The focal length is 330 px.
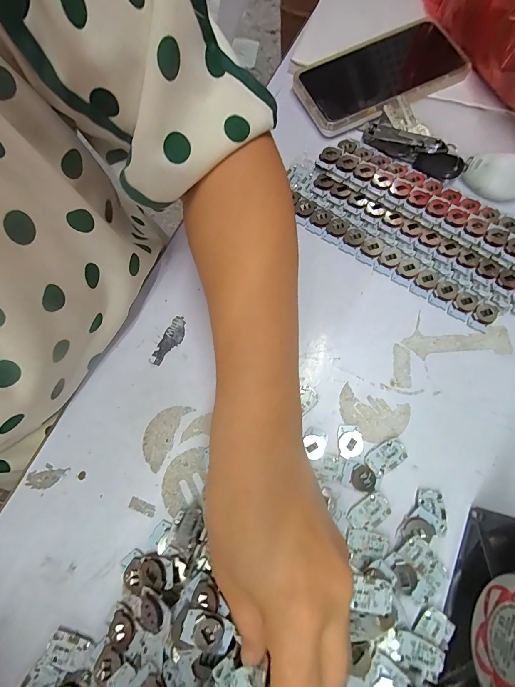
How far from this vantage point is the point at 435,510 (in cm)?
23.4

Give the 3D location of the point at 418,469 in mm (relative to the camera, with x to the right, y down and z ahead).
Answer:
(120, 94, 247)

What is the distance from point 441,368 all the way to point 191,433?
20.7cm

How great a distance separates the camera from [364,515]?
234 millimetres

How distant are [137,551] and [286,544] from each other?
141mm

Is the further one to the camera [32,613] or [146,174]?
[32,613]

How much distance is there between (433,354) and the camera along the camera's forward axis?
0.272 meters

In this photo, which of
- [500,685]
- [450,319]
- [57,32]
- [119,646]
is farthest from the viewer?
[450,319]

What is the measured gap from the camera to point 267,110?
0.667ft

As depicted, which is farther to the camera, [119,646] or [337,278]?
[337,278]

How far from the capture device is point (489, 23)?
0.962 ft

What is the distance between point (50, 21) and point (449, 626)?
383mm

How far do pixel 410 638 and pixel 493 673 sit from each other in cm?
5.0

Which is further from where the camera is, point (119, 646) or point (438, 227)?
point (438, 227)

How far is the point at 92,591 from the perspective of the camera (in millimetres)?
228

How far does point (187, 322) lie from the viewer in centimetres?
28.5

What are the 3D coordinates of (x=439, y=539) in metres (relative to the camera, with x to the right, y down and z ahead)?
(0.126, 0.136, 0.230)

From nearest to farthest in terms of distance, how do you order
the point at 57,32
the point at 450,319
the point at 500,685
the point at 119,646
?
the point at 57,32 < the point at 500,685 < the point at 119,646 < the point at 450,319

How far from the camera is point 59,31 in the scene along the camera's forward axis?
14.0 cm

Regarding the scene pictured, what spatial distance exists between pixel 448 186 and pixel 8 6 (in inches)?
12.86

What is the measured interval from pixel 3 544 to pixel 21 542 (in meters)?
0.013

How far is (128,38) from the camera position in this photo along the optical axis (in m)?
0.151

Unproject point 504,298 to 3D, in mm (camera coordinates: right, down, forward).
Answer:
(207, -38, 277)
